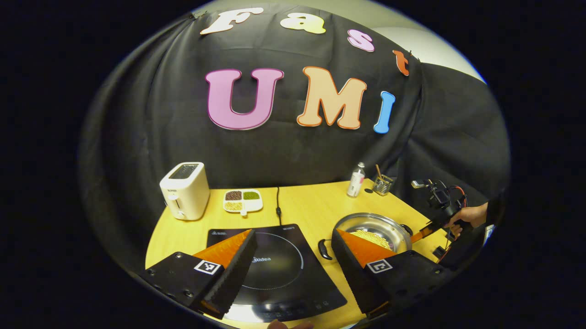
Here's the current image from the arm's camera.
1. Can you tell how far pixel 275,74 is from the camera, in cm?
45.4 centimetres or so.
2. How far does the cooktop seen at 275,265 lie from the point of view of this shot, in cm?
Around 25.1 centimetres.
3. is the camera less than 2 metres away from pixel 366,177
Yep.
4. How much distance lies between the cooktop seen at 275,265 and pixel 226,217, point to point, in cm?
That's roughly 27.2 centimetres.
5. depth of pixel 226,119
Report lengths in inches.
Roughly 19.6 inches from the viewpoint.
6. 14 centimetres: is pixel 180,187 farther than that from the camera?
Yep.
